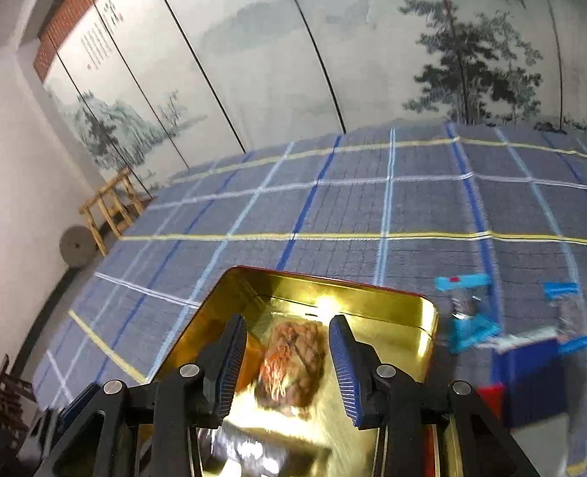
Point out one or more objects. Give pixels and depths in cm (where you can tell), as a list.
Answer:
- tin [328, 284]: 18.3 cm
- blue box [528, 374]
- dough-twist pack [293, 361]: 16.9 cm

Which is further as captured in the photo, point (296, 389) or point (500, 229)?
point (500, 229)

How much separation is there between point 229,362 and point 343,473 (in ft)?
0.406

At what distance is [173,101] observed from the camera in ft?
3.616

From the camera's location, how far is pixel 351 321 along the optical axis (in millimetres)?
198

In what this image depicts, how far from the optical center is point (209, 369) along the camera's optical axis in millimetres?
75

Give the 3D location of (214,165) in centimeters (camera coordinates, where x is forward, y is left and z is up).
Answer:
(61.0, 19.3, 18.2)

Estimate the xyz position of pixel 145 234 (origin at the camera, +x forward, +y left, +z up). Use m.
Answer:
(0.476, 0.302, 0.011)

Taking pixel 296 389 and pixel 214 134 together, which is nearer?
pixel 296 389

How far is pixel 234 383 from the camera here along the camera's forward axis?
8.2 centimetres

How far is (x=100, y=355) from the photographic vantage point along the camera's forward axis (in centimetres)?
26.6

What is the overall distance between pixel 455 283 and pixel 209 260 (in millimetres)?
282

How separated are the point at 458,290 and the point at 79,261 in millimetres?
3182

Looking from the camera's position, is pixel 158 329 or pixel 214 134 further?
pixel 214 134

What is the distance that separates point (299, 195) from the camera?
0.363 metres

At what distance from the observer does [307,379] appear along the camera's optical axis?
0.534ft

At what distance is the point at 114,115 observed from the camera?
4.057ft

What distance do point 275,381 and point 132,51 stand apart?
153.0 centimetres
